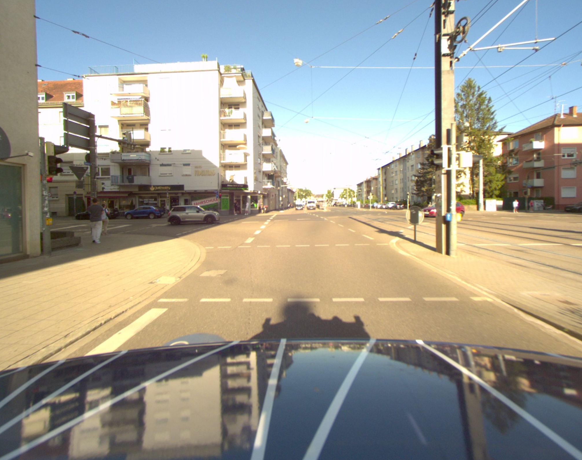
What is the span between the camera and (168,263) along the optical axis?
7.53 m

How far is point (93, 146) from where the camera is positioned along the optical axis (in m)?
13.6

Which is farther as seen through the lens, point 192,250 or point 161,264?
point 192,250

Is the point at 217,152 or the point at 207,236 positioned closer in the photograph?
the point at 207,236

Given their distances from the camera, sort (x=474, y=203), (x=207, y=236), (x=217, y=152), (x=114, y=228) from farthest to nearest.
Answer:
(x=474, y=203)
(x=217, y=152)
(x=114, y=228)
(x=207, y=236)

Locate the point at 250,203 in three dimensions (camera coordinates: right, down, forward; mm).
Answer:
(-5712, -3741, 35979)

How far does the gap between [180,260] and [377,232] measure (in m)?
10.0

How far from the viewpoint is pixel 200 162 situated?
105 feet

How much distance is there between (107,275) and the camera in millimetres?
6373

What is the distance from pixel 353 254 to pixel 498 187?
137 ft

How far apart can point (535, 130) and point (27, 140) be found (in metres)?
56.7

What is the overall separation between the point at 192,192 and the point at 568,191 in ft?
170

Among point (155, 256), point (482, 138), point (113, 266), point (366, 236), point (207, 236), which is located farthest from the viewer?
point (482, 138)

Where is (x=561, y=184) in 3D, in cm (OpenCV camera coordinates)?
(3800, -660, 3800)

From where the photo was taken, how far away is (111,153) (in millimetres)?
32205

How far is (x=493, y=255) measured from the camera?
815 centimetres

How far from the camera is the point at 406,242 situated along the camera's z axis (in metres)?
10.4

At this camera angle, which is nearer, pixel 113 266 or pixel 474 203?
pixel 113 266

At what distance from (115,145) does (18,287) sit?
34385mm

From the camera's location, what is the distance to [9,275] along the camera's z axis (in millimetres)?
6181

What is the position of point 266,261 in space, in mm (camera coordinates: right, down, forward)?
(-752, 873, 7754)

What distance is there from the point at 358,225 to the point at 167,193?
2621 centimetres

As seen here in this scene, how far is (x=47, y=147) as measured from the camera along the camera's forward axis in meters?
6.95
